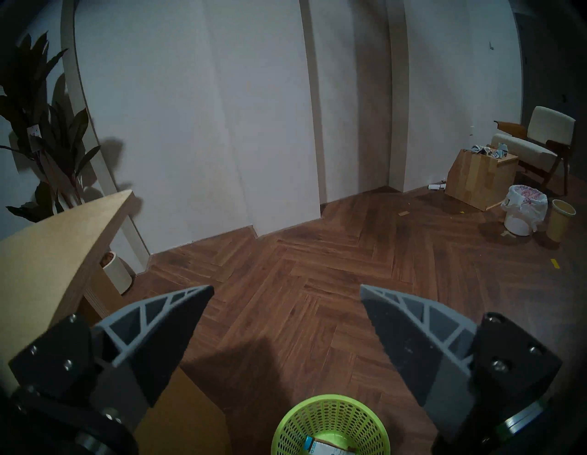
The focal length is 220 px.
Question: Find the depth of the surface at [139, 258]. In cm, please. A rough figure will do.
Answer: That's 139 cm.

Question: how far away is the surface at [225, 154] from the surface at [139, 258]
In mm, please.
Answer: Roughly 889 mm in a straight line.

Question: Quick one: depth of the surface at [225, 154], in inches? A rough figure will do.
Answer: Roughly 57 in.

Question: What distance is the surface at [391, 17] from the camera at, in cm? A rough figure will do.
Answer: 131 cm or so.

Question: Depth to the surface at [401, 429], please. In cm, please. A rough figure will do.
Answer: Looks like 53 cm.

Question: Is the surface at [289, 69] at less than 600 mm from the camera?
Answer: no

